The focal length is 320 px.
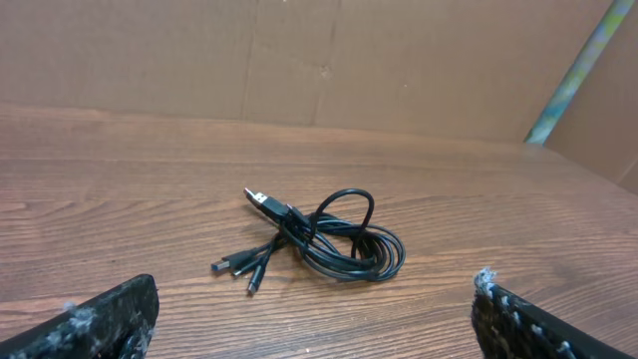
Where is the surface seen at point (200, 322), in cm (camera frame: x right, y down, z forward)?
(-9.5, 11.3, 25.6)

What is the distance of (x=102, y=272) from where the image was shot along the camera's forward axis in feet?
0.895

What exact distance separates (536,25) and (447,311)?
73.5cm

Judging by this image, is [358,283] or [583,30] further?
[583,30]

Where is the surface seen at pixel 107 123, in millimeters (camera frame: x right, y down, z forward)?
(-323, -87, 487)

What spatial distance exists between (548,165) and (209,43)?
2.727ft

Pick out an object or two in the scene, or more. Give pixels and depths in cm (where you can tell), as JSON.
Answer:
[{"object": "striped pole", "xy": [578, 70], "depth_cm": 85.9}, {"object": "brown cardboard wall", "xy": [300, 60], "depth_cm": 59.2}, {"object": "cables", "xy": [329, 239]}]

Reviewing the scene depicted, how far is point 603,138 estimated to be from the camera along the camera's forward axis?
0.838 metres

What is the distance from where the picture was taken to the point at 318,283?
31.7 centimetres

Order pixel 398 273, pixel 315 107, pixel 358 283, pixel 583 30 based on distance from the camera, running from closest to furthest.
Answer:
pixel 358 283 → pixel 398 273 → pixel 315 107 → pixel 583 30

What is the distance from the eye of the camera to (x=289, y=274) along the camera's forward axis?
0.319m

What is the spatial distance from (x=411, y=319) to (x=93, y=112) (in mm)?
545

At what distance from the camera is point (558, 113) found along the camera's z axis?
3.052 ft

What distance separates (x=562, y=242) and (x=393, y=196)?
273mm

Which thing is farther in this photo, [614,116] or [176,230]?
[614,116]

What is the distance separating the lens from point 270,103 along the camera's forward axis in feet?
2.017

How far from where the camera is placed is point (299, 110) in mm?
643

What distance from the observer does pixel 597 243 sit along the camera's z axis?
0.517 metres
